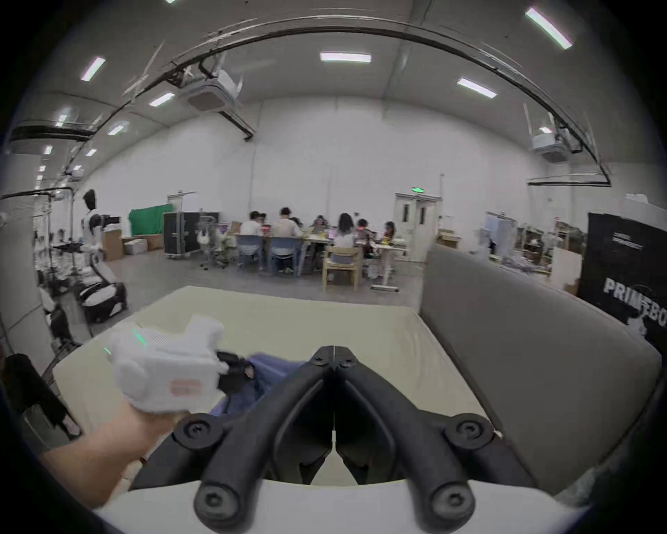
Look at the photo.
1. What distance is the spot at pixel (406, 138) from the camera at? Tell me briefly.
It's 17.4 ft away.
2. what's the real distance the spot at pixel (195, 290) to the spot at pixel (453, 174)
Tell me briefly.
About 24.7 ft, straight-line.
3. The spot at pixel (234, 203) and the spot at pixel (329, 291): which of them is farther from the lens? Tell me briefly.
The spot at pixel (234, 203) is further.
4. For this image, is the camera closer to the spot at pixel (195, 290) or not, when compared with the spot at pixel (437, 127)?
Yes
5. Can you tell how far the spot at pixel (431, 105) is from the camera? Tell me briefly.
Roughly 15.5 ft from the viewpoint.
